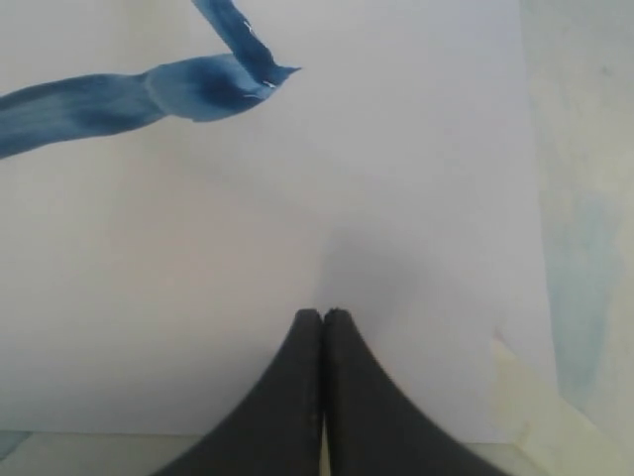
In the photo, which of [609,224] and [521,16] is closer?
[609,224]

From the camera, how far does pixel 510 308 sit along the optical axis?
0.490 ft

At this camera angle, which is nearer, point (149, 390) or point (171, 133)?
point (149, 390)

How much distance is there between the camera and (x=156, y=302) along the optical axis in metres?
0.125

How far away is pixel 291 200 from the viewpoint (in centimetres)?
14.3

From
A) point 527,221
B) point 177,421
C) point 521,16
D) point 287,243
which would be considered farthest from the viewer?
point 521,16

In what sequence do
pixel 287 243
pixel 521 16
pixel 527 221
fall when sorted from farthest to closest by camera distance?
pixel 521 16, pixel 527 221, pixel 287 243

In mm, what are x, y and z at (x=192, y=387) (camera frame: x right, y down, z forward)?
(-30, 42, 121)

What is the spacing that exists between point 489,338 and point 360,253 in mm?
46

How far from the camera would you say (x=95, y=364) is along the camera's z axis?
11.8 cm

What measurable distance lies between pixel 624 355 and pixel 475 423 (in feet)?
0.188

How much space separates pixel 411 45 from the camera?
17.3 cm

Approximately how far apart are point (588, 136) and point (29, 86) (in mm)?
184

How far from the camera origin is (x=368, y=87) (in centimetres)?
16.3

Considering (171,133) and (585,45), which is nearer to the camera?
(171,133)

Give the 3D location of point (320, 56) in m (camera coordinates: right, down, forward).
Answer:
(0.002, -0.053, 0.162)

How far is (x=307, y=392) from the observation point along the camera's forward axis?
80 millimetres

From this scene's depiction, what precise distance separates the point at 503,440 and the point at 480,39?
0.136 meters

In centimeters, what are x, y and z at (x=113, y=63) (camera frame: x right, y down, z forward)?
(-5.8, -4.4, 14.2)

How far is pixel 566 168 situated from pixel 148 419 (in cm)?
15.4

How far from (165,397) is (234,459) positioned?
65 millimetres

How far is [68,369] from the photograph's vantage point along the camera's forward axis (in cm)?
11.6

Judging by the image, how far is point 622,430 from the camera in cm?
14.6
